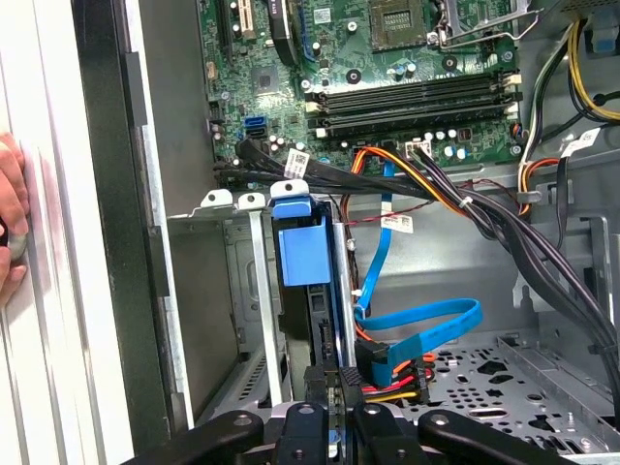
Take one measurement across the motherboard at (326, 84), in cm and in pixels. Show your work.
True size: about 24.1 cm
Endpoints: (207, 84), (517, 84)
Size in pixels = 517 - 207 = 310 px
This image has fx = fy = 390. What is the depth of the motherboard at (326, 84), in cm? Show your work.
Depth = focal length * true size / size in pixels = 390 * 24.1 / 310 = 30.3 cm
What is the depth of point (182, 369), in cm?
17.4
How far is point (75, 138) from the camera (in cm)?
35.2
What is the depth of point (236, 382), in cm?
25.8
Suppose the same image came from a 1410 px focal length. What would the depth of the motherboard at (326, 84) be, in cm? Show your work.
Depth = focal length * true size / size in pixels = 1410 * 24.1 / 310 = 109.6 cm
